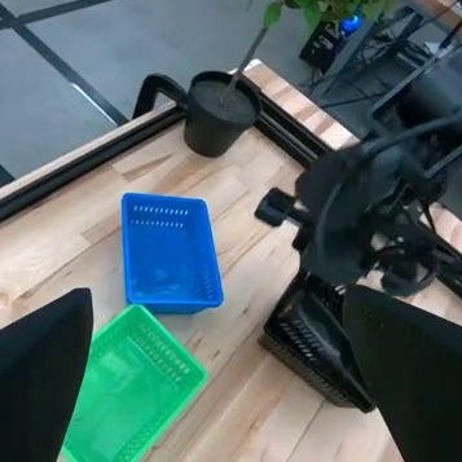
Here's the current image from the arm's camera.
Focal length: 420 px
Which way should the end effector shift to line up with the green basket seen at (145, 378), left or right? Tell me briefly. It's left for the green basket.
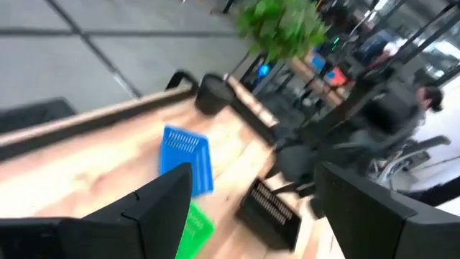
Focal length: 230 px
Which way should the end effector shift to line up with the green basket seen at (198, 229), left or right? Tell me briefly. It's left for the green basket.
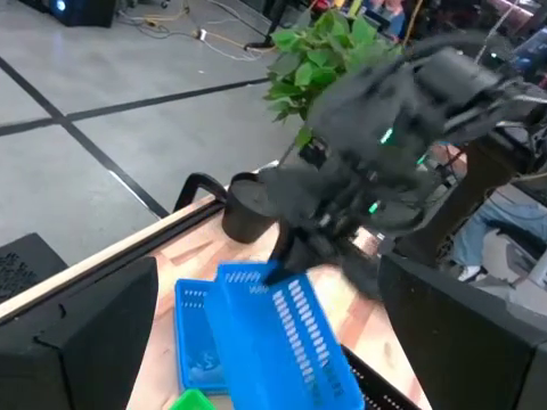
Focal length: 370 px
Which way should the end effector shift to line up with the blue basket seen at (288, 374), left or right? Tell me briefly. It's right for the blue basket seen at (288, 374).
